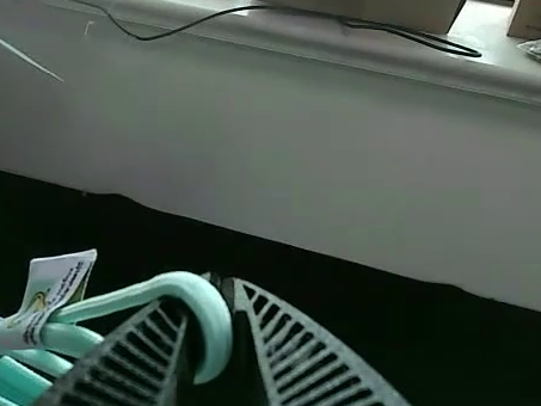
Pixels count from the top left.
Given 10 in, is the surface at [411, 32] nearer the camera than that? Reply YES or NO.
NO
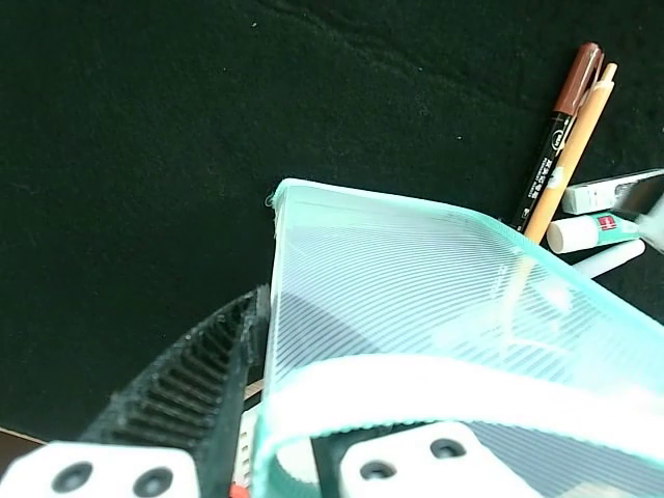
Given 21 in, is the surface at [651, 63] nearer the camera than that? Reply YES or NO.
YES
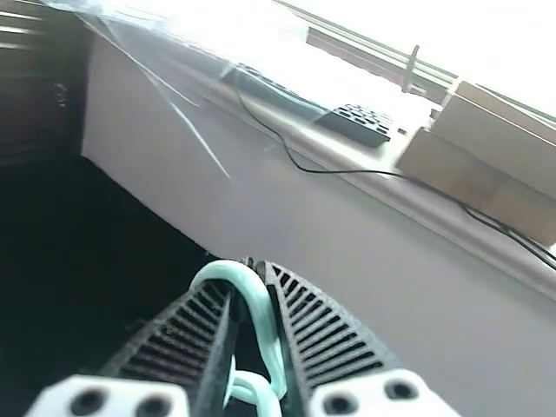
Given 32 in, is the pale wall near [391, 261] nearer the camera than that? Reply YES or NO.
YES
